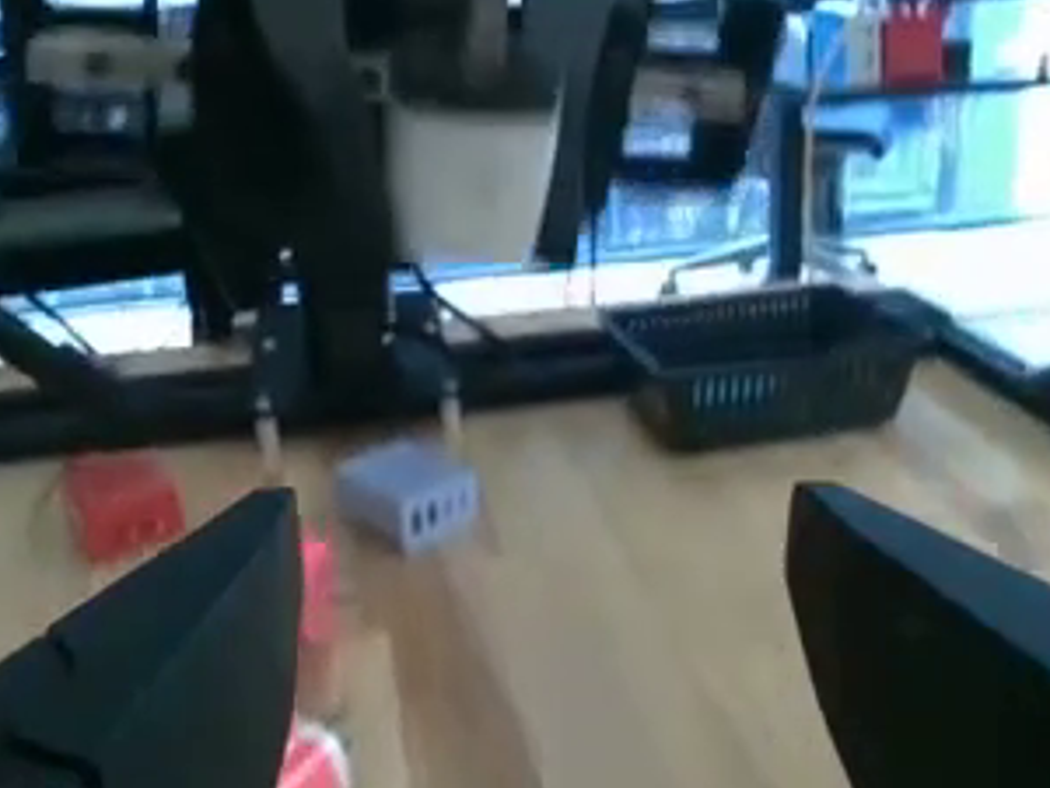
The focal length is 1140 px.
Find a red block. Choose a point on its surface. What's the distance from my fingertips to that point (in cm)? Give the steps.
Where the fingertips would meet: at (572, 524), depth ≈ 10.9 cm
Red block: at (124, 502), depth ≈ 54.4 cm
Forward = object depth - fingertip depth = 54.4 - 10.9 = 43.5 cm
Right of the fingertips ≈ -17.2 cm
Down from the fingertips ≈ 6.4 cm
Total distance = √(forward² + right² + down²) = √(43.5² + (-17.2)² + 6.4²) = 47.2 cm
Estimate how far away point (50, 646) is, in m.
0.072
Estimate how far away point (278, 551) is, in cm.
9.2
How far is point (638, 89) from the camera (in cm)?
28.4
